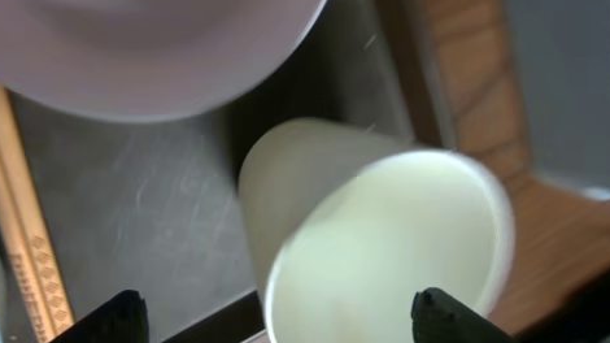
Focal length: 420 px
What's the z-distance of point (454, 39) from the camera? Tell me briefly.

The depth is 7.9 inches.

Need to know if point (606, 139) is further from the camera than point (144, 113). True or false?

true

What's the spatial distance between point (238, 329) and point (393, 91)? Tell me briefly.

approx 5.4 inches

